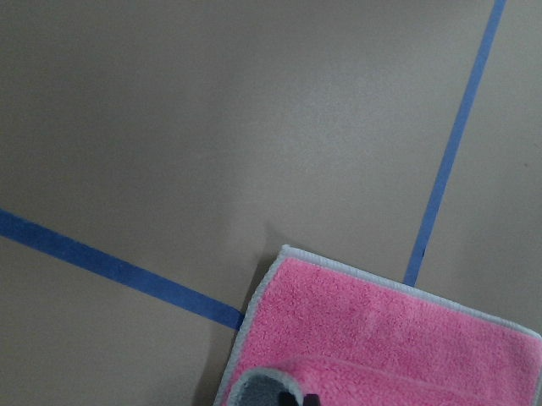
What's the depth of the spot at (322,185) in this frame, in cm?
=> ~23.5 centimeters.
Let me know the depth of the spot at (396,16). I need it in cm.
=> ~26.3 centimeters.
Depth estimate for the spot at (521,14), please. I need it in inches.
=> ~12.3 inches.
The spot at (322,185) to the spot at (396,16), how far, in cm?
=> ~13.0 centimeters.
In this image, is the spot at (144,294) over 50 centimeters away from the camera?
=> No.
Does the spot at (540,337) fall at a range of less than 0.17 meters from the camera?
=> No.
